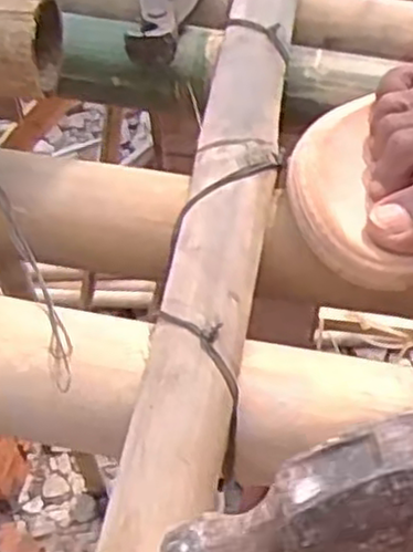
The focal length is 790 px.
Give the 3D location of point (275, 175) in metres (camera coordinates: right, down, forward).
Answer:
(0.033, -0.048, 0.377)

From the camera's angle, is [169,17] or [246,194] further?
[169,17]

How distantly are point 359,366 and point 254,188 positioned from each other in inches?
3.81

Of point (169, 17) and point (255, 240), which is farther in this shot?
point (169, 17)

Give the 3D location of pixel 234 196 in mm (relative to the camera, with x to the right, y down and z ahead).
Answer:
(13, -37, 363)

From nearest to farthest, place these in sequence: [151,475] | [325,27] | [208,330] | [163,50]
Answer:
1. [151,475]
2. [208,330]
3. [163,50]
4. [325,27]

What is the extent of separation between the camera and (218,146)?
0.377 metres

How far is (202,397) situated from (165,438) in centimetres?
2.2

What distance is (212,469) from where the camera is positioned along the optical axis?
292 mm

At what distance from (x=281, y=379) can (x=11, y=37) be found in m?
0.181

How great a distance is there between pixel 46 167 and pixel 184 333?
0.126 m

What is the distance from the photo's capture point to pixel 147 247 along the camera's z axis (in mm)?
377

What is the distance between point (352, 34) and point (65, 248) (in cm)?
22.0

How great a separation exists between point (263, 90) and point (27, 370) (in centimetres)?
18.8

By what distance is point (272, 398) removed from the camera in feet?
1.047

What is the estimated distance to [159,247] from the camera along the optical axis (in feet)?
1.232

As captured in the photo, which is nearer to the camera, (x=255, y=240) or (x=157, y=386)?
(x=157, y=386)

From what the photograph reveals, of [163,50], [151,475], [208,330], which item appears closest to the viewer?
[151,475]

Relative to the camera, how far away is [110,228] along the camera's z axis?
37.8 cm

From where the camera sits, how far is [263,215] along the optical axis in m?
0.367

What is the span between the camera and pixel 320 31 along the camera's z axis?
0.466 metres

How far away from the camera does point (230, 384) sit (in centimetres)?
31.3

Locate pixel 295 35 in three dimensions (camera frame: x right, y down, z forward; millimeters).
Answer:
(52, -141, 459)
